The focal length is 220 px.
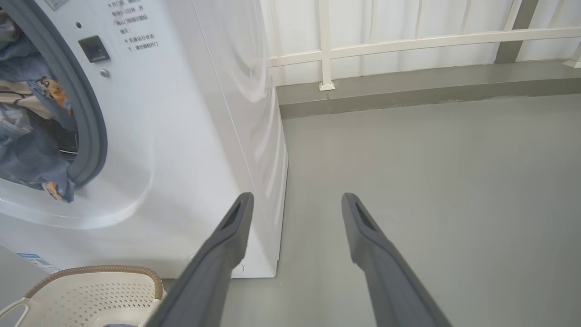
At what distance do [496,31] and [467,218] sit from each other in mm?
820

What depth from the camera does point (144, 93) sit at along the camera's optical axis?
0.203m

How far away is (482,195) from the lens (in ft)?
1.732

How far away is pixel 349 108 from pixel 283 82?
33.4 cm

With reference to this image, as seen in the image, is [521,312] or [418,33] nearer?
[521,312]

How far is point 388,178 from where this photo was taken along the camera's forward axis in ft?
2.032

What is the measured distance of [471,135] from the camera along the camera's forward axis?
0.708 metres

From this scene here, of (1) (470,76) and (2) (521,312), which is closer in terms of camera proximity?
(2) (521,312)

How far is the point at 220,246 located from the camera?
2.74 inches

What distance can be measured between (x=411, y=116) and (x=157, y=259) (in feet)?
2.958

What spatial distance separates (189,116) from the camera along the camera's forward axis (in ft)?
0.702

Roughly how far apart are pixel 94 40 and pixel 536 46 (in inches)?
58.33

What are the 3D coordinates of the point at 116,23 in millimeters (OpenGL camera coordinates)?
(-133, 106, -166)

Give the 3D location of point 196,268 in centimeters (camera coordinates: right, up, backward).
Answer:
(-2.6, -2.9, -6.2)

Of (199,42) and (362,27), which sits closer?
(199,42)

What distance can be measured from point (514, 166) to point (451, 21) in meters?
0.613

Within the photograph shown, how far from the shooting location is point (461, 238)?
456mm

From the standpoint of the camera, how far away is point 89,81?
0.707ft

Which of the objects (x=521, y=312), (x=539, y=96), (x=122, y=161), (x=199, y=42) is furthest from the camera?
(x=539, y=96)

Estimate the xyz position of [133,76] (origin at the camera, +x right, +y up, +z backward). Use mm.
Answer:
(-137, 75, -194)

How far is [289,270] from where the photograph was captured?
0.459m

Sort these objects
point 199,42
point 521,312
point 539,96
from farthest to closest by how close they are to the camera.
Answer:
point 539,96 > point 521,312 > point 199,42

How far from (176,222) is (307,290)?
0.272 metres
